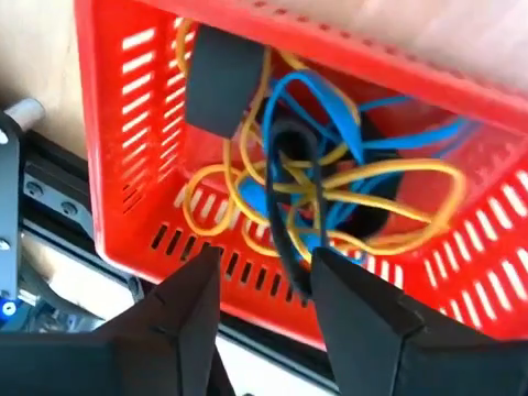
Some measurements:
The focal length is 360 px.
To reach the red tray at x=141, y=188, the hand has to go left.
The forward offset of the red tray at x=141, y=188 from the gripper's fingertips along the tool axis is 5 cm.
